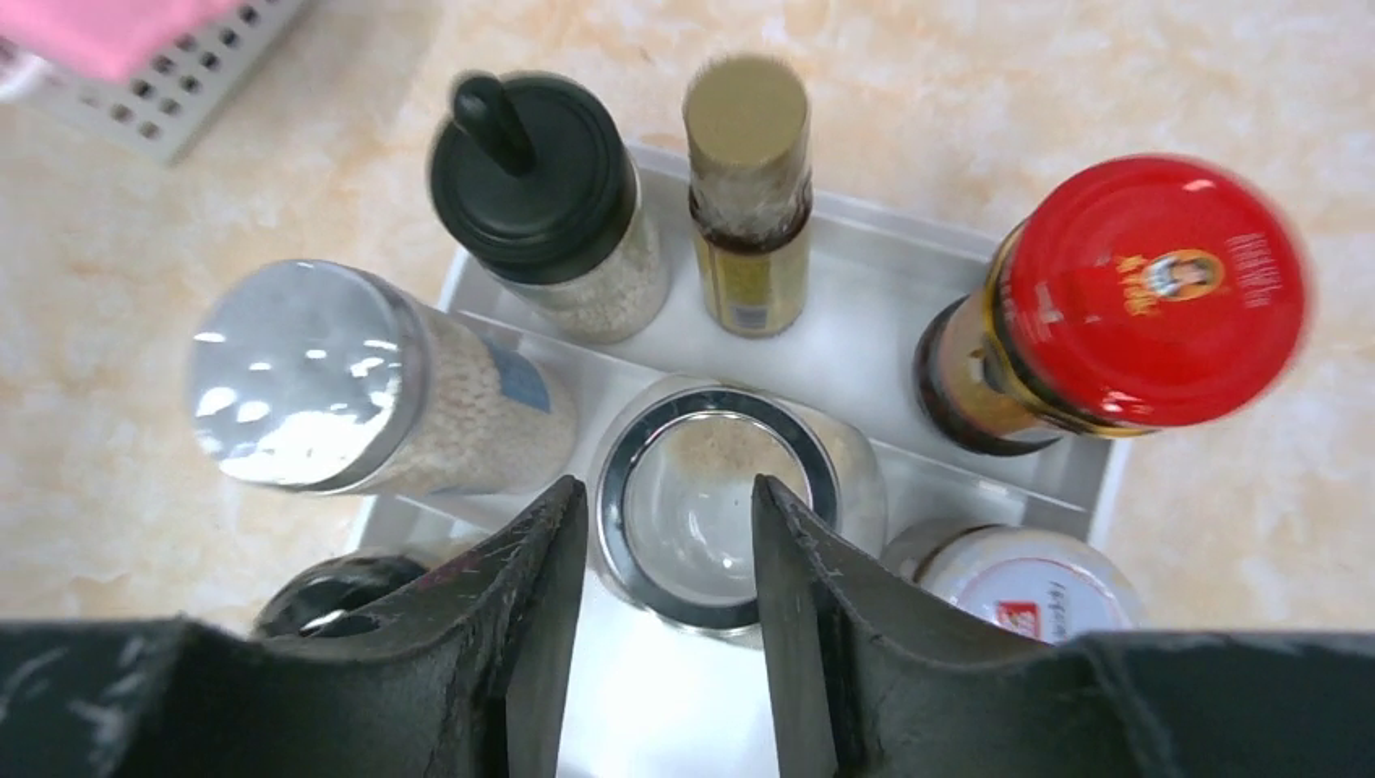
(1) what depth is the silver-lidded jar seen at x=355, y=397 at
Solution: Roughly 0.165 m.
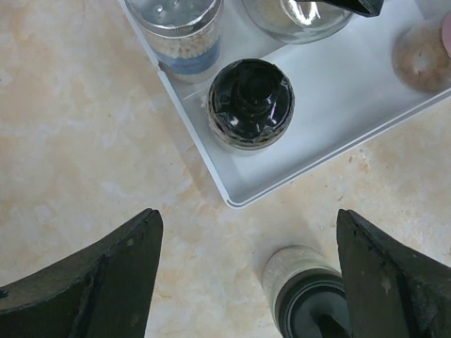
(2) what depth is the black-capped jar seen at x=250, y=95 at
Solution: Roughly 0.264 m.
